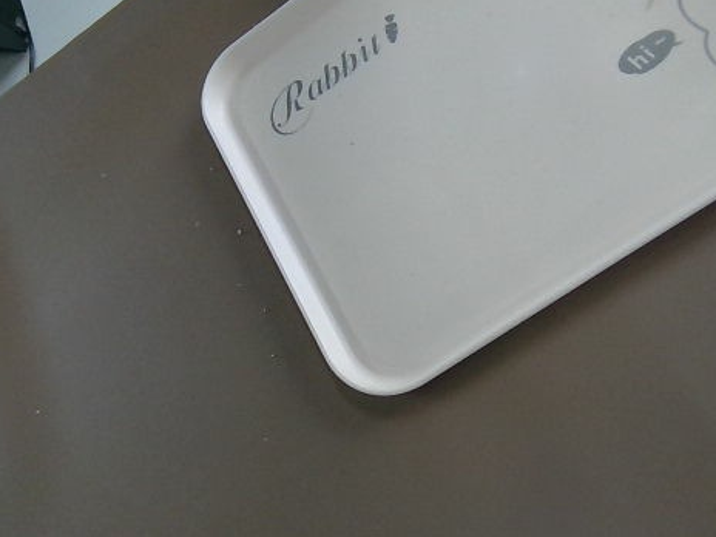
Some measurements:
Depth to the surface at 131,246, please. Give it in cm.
Roughly 41.6 cm from the viewpoint.
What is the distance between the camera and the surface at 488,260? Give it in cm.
That's 33.3 cm.
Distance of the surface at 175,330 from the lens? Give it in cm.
39.0 cm, roughly.
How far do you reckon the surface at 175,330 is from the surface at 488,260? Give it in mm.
I get 173 mm.
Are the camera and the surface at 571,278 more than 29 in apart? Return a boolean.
False
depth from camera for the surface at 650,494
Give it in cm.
Approximately 28.2 cm.
